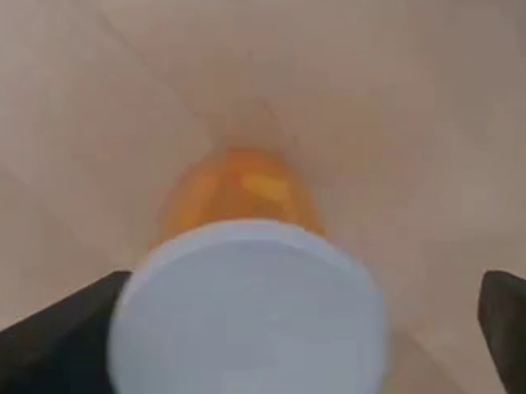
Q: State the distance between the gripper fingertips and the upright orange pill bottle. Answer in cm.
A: 2.9 centimetres
